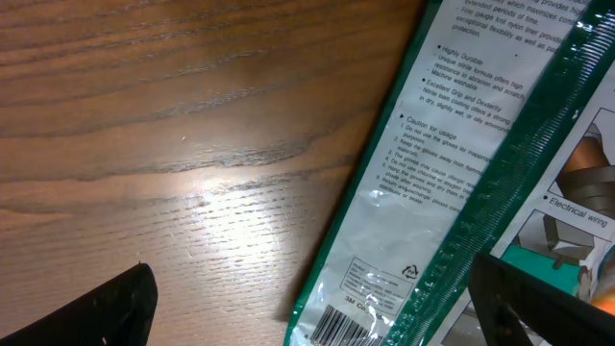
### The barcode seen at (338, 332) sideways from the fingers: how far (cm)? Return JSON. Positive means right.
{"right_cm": 2.0}

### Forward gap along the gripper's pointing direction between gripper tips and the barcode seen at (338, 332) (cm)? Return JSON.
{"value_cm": 5.7}

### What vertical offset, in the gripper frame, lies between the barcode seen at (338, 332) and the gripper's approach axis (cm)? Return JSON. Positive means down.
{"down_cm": 9.3}

